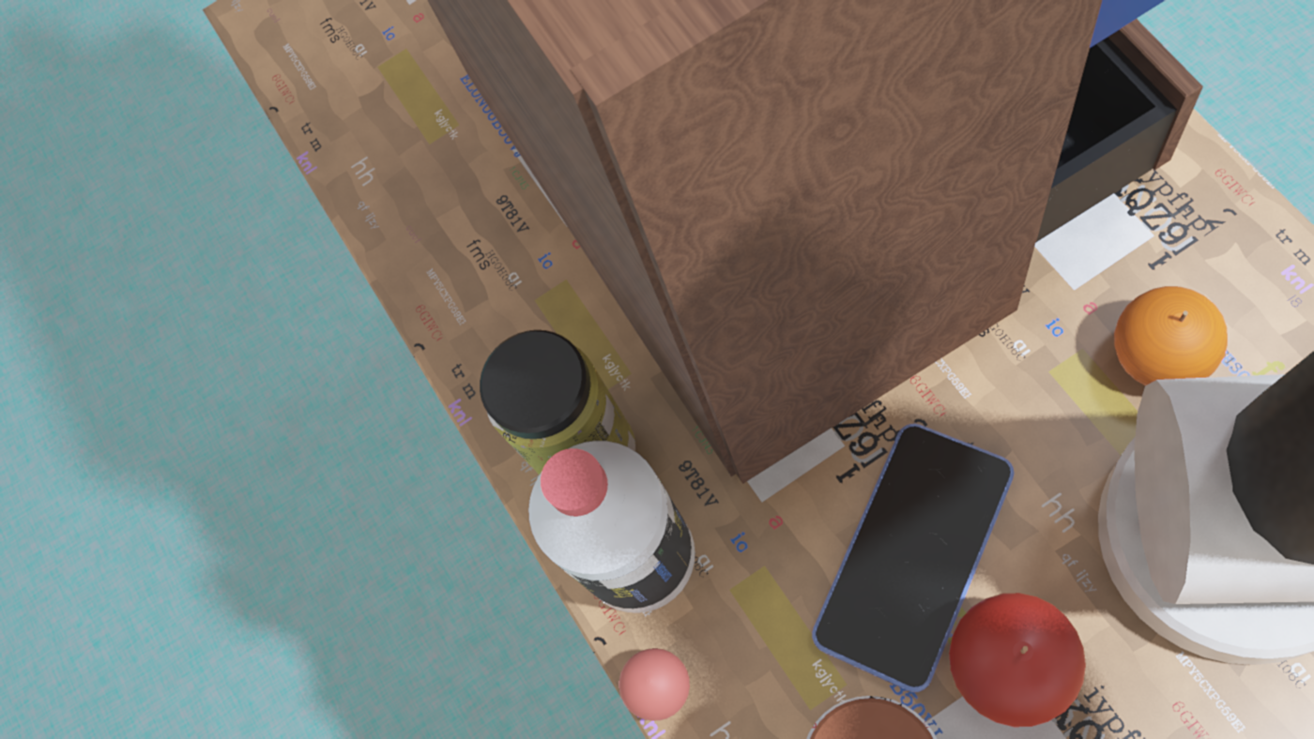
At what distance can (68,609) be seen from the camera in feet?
5.770

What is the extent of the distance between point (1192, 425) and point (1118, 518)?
0.122 m

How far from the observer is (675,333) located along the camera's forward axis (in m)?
0.533

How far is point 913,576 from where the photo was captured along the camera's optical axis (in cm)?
70.2

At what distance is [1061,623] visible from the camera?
637 millimetres

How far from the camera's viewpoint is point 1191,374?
684mm

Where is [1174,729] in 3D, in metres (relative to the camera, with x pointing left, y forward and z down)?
(-0.278, 0.660, 0.193)

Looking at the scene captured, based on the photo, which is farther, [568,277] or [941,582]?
[568,277]

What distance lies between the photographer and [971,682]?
0.637 m

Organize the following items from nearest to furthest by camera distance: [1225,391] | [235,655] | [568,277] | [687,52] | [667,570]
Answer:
[687,52], [1225,391], [667,570], [568,277], [235,655]

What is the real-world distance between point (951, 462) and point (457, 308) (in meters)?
0.335

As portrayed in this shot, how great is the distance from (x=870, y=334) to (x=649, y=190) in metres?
0.267

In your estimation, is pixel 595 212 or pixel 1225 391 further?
pixel 1225 391

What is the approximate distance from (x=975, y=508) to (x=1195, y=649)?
13.5 centimetres

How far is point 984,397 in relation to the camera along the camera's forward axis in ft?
2.428

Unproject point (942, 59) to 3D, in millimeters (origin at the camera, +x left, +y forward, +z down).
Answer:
(-103, 443, -112)

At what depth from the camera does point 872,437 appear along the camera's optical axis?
0.743 meters
